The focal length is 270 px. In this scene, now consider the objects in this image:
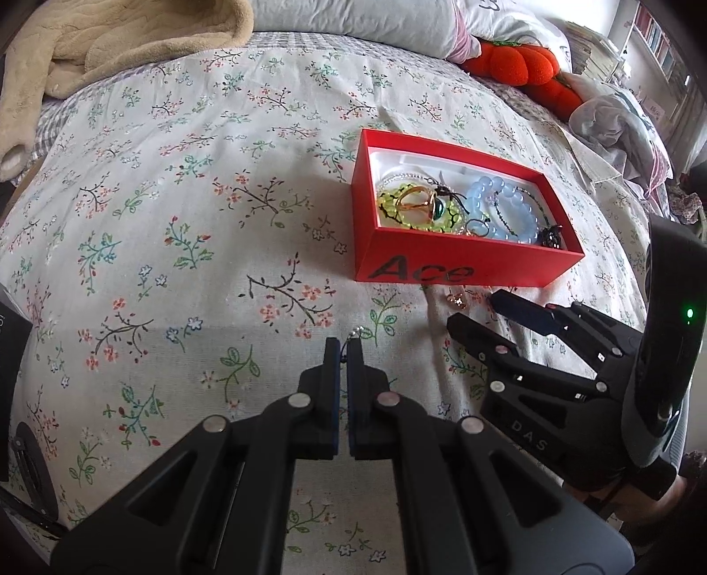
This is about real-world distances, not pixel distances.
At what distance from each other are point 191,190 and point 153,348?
0.414ft

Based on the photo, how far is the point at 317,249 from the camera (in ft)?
0.587

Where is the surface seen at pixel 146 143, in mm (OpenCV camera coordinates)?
(-210, -144, 209)

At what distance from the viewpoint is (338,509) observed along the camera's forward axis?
4.07 inches

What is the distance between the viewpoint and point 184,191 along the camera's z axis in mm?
184

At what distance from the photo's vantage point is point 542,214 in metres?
0.183

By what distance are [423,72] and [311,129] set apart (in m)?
0.256

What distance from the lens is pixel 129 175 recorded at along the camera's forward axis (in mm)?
181

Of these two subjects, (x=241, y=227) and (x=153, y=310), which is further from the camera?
(x=241, y=227)

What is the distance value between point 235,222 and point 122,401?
0.460 feet

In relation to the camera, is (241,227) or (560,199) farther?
(560,199)

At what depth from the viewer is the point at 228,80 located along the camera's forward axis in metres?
0.277

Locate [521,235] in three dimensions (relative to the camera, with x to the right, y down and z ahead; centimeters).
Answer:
(13.1, -3.2, 16.5)

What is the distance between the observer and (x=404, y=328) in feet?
0.541

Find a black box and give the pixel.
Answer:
[11,354]

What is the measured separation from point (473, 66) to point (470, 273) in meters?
0.766

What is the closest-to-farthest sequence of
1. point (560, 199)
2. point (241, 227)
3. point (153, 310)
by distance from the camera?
1. point (153, 310)
2. point (241, 227)
3. point (560, 199)

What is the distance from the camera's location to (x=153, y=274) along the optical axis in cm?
14.7
